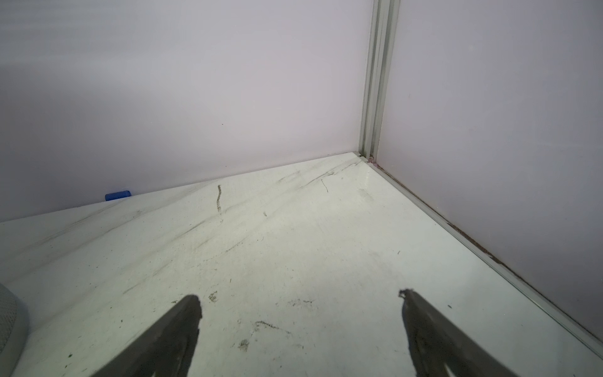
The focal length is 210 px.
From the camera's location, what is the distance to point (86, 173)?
14.01 inches

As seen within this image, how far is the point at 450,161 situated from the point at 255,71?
33.7cm

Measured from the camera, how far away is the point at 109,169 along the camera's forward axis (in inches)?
14.32

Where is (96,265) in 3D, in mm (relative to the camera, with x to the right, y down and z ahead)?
(-236, 91, 247)

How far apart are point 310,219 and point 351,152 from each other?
0.216 m

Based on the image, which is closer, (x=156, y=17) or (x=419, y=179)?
(x=156, y=17)

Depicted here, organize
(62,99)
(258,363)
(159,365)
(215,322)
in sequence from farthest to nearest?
(62,99)
(215,322)
(258,363)
(159,365)

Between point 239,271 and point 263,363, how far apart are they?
0.285 feet

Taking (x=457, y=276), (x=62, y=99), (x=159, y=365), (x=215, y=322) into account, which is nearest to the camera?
(x=159, y=365)

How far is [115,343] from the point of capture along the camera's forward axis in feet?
0.594

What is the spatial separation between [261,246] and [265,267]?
3.0cm

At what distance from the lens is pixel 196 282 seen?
225 millimetres

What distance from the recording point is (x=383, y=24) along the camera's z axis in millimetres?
364

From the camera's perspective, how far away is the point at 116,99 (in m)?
0.322

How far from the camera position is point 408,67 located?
355 millimetres

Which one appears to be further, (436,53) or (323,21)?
(323,21)

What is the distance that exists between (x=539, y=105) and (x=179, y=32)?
1.470 feet

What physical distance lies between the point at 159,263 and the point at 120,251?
0.202 ft

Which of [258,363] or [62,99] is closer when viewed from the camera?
[258,363]

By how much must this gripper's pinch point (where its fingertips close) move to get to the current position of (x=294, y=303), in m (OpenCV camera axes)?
(-0.003, 0.058, 0.108)

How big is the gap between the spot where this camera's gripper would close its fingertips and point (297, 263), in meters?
0.147

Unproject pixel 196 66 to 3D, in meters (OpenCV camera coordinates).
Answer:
(-0.160, -0.170, 0.332)

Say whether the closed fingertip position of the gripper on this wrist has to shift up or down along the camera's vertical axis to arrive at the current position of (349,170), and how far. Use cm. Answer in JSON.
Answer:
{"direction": "up", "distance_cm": 7.2}

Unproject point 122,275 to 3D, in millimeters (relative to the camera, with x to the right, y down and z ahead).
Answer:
(-194, 97, 234)

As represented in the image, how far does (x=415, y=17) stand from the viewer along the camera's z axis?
1.065 feet

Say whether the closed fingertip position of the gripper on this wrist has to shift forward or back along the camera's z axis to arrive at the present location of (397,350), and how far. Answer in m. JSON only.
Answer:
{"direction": "forward", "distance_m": 0.074}

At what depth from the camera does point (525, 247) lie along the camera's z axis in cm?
25.0
